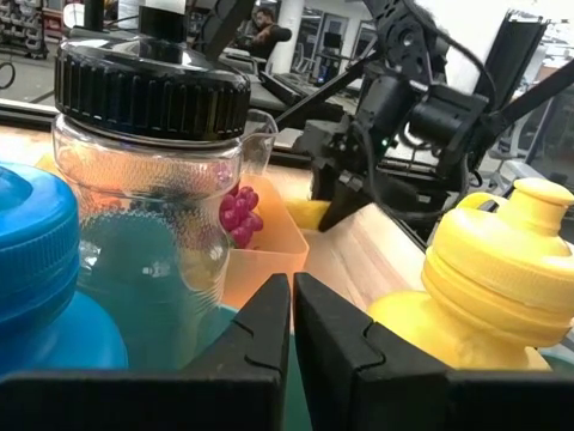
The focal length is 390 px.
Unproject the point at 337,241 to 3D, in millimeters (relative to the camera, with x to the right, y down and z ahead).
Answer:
(67, 35, 526)

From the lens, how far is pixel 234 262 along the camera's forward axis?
0.32 metres

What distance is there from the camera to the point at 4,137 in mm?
590

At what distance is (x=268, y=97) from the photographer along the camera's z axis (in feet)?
3.59

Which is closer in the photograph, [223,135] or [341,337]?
[341,337]

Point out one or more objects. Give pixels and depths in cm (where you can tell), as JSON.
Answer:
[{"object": "yellow bottle", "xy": [505, 275], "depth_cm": 12.4}, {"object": "clear bottle", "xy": [153, 180]}]

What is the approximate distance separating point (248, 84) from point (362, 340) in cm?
10.4

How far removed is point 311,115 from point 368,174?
39.0cm

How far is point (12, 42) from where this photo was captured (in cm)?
468.6

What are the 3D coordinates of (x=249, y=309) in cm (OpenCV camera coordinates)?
(-0.8, 1.9, 7.9)

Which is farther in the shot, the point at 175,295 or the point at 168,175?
the point at 175,295

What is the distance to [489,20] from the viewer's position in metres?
4.18

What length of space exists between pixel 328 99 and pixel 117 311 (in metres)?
0.75

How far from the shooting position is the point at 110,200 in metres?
0.13

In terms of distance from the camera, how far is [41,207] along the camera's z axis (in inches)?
3.21

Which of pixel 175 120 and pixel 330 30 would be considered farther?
pixel 330 30

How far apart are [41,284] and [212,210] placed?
0.257ft

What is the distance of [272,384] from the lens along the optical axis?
0.04 m
